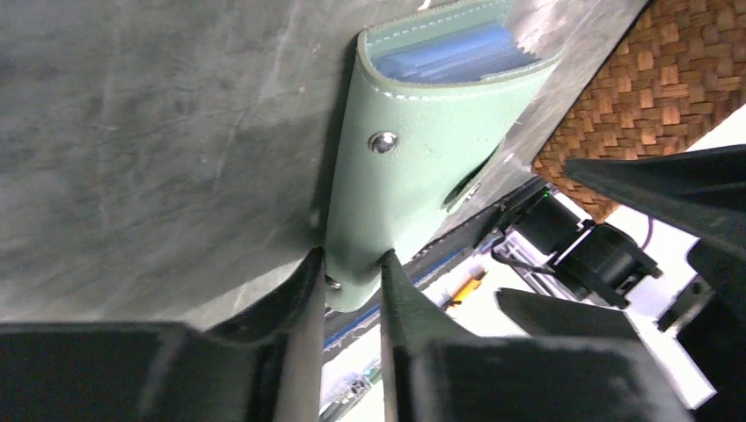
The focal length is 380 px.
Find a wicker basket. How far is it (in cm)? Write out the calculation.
Position in the image: (664, 91)
Edges: (607, 60), (702, 135)
Size in the image = √((702 − 607)² + (135 − 60)²) = 121 px
Physical size ≈ 7.6 cm
Depth = focal length × physical size / size in the image = 380 × 7.6 / 121 = 23.9 cm
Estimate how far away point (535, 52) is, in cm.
16.4
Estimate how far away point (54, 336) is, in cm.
3.4
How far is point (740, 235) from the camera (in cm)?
12.2
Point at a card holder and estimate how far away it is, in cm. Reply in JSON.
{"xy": [413, 129], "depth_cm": 8.9}
